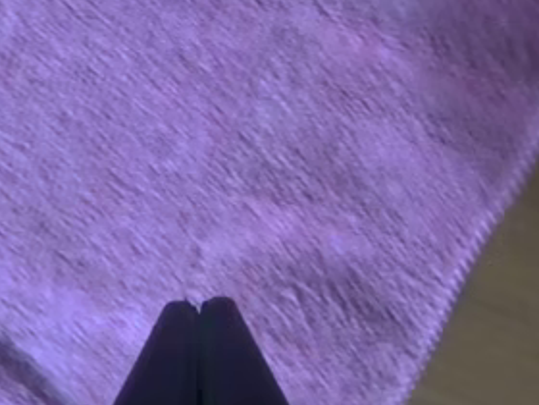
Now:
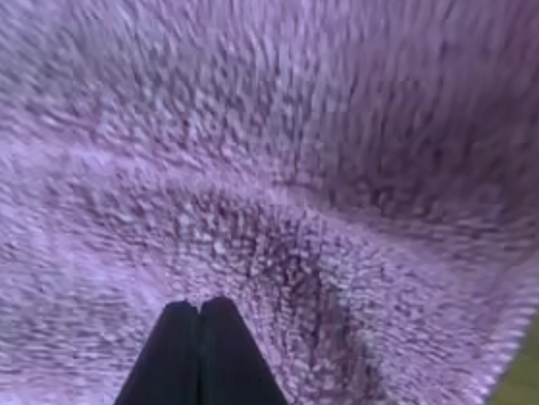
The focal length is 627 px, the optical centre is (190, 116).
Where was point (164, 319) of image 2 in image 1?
on the gripper
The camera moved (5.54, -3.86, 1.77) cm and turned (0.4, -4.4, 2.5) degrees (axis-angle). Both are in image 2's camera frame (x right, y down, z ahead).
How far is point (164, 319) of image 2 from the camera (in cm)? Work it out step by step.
Same point in image 1: it moves with the camera, so can't triangulate
Estimated depth: about 8.5 cm
